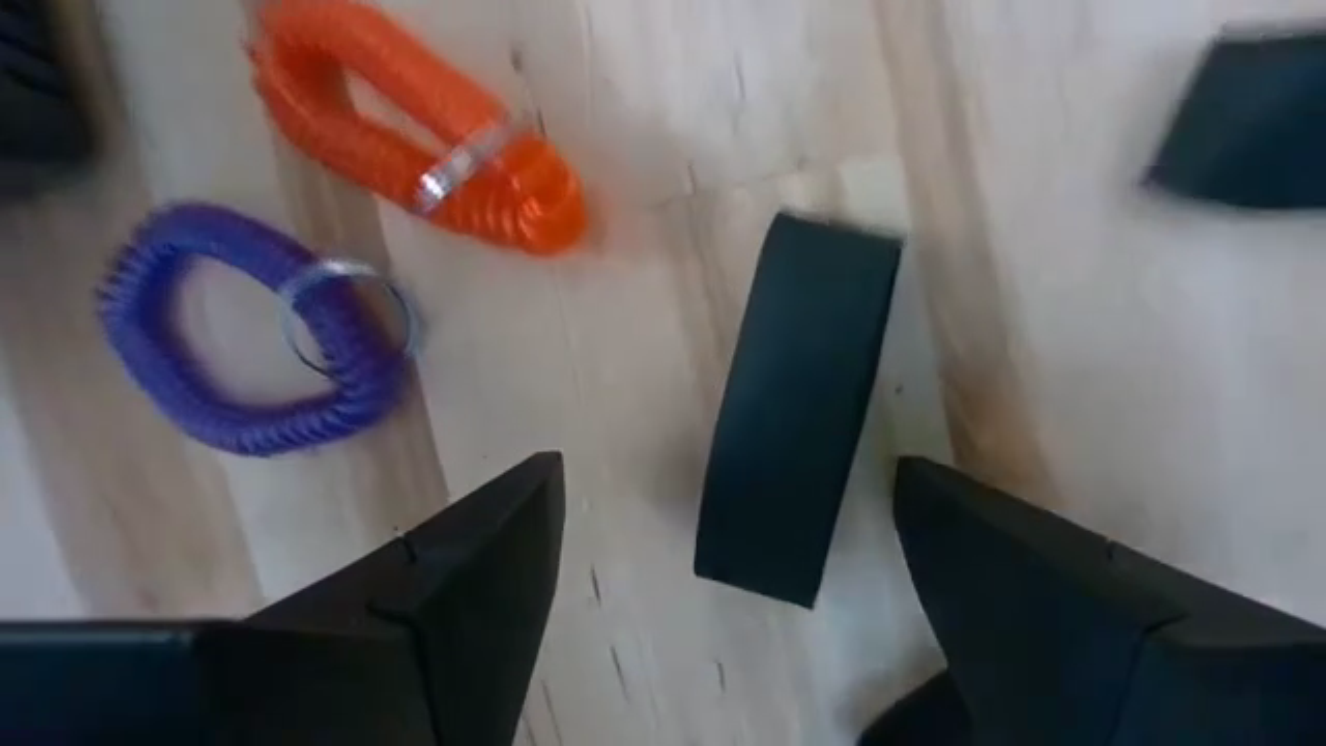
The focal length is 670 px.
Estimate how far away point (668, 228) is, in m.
0.111
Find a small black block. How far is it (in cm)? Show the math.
Position in the image: (798, 407)
Edge pixels: (747, 588), (840, 225)
Size in pixels = sqrt((840 - 747)^2 + (588 - 225)^2) = 375 px
Real size ≈ 5.7 cm
Depth = focal length * real size / size in pixels = 670 * 5.7 / 375 = 10.2 cm
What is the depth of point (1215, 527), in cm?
10.4
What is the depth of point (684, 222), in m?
0.110
